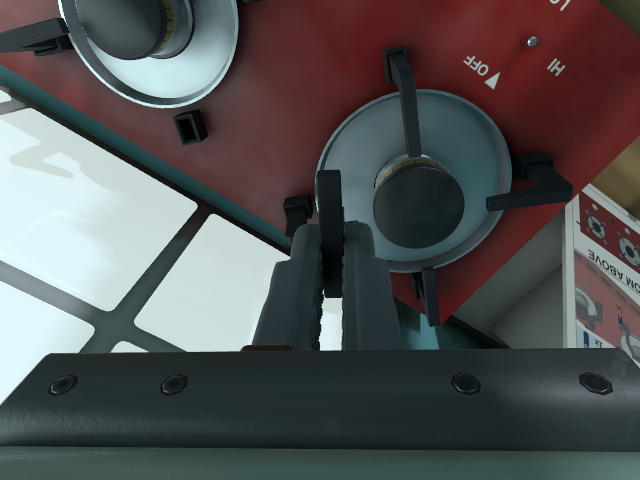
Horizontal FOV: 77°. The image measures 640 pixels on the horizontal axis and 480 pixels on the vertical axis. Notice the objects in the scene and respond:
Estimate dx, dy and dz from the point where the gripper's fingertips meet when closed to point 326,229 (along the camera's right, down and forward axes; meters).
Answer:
(-0.004, -0.006, -0.024)

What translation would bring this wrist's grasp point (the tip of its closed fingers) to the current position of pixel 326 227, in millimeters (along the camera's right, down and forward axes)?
(-4, -6, -25)

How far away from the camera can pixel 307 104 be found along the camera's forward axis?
0.300 m

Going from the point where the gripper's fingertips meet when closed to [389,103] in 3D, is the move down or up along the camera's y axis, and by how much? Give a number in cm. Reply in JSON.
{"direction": "up", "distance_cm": 10.1}

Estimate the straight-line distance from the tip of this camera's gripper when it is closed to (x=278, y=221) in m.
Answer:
0.189

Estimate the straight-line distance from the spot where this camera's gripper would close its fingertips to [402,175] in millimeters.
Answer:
122

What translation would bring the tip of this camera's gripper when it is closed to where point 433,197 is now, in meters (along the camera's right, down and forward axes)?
(0.070, -0.031, 0.107)

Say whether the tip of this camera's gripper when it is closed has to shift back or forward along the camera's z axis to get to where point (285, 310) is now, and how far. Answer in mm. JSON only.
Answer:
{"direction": "back", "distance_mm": 55}

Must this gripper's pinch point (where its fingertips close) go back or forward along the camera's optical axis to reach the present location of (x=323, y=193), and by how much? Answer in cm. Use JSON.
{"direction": "back", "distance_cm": 3.0}

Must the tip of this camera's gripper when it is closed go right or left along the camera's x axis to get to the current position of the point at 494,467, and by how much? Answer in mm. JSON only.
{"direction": "right", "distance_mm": 18}

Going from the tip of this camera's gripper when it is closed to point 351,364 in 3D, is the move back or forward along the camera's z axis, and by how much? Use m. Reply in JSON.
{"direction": "back", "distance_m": 0.091}

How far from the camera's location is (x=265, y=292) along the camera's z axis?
380 mm

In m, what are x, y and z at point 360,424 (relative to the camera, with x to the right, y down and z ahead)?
(0.006, 0.028, 0.062)

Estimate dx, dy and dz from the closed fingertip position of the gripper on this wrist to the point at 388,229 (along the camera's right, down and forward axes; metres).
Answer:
(0.043, -0.009, 0.121)

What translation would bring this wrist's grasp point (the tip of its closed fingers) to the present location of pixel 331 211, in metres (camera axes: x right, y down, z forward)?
(-0.002, -0.012, -0.028)

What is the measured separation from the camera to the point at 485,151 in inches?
12.02

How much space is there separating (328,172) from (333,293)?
0.046 meters

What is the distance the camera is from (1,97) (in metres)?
0.380
